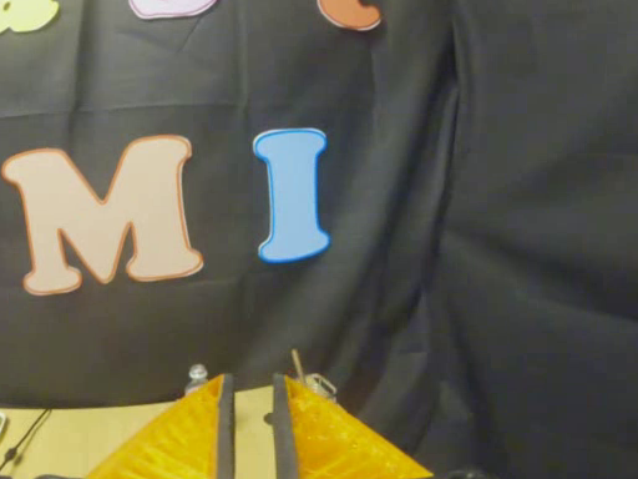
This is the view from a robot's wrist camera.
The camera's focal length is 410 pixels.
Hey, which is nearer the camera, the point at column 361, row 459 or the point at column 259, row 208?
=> The point at column 361, row 459.
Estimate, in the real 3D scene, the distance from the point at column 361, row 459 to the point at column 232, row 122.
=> 29.7 inches.
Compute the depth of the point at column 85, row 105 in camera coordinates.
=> 24.6 inches.
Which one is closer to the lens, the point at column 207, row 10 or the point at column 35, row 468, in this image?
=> The point at column 35, row 468.
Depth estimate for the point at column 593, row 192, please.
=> 25.6 inches.
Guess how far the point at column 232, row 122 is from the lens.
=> 29.4 inches.
